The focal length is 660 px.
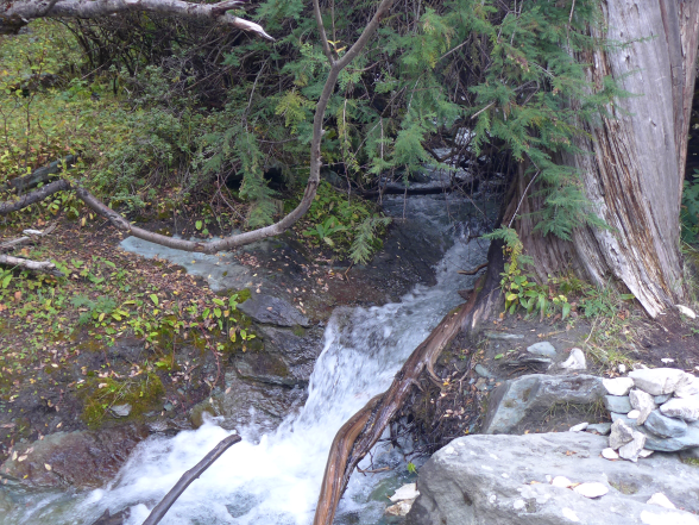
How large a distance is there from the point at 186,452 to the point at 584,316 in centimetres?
289

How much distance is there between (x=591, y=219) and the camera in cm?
468

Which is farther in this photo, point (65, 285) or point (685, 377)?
point (65, 285)

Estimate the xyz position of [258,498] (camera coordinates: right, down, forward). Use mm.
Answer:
(-578, 1479, 4295)

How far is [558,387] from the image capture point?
13.5 feet

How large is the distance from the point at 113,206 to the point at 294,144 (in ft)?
5.38

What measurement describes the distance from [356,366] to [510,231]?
1545 millimetres

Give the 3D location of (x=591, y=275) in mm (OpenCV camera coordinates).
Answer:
(1788, 89, 4921)

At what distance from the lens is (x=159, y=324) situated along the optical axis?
471 centimetres

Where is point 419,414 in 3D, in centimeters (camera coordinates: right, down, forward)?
(47, 102, 458)

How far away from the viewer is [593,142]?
484 cm

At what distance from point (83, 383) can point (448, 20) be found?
3445 millimetres

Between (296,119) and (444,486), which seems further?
(296,119)

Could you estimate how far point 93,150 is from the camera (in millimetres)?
5897

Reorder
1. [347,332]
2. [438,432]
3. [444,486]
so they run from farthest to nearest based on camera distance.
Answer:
[347,332] → [438,432] → [444,486]

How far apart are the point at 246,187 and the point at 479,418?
2.53m

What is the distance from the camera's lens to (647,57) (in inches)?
192

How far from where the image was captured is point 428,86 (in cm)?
454

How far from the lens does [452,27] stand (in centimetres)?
436

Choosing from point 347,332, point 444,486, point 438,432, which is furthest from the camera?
point 347,332

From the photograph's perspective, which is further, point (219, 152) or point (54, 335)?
point (219, 152)

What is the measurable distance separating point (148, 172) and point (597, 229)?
3.82 m

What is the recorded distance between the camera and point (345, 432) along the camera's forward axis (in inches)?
177
